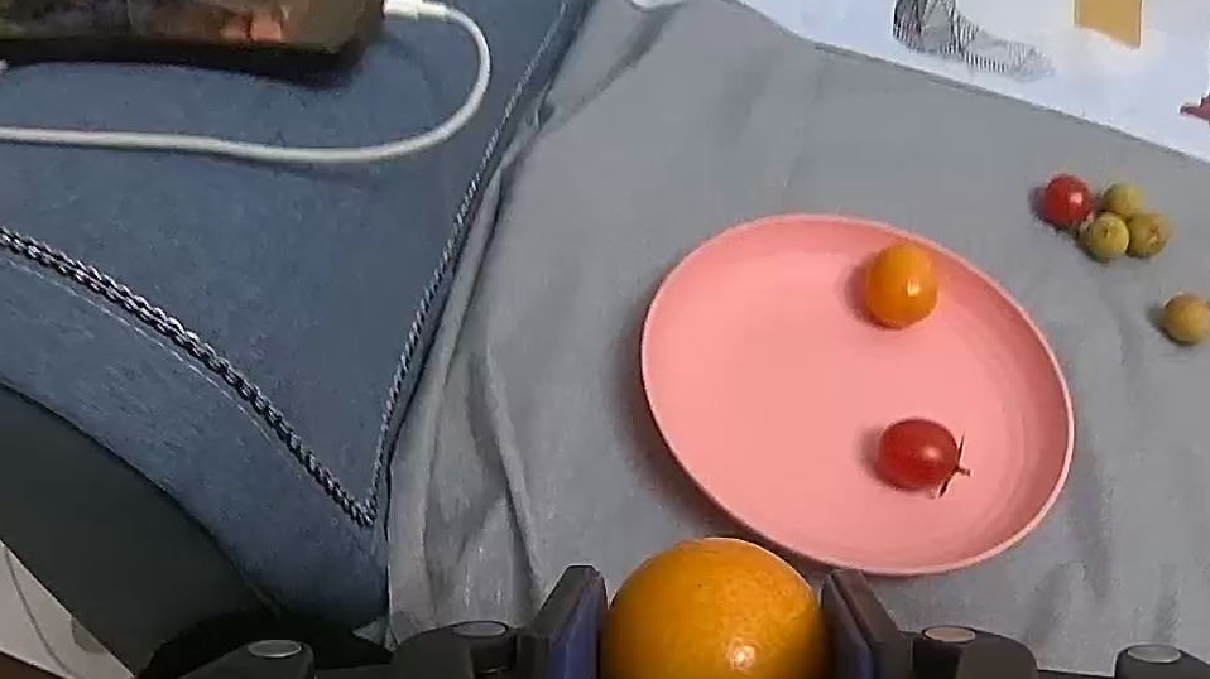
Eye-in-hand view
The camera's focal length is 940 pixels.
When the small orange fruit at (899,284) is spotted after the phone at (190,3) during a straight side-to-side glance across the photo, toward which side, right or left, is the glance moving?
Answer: Right
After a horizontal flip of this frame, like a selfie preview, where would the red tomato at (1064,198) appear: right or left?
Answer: Left
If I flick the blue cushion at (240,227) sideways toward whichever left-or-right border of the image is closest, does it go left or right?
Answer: Left
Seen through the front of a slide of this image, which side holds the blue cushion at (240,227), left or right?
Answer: Left
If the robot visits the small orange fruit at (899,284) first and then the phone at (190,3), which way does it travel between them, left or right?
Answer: Left
